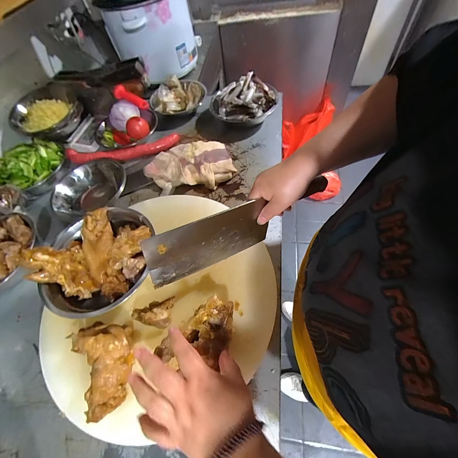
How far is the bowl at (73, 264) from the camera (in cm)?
41.0
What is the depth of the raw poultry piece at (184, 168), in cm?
58.8
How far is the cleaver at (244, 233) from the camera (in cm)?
36.2
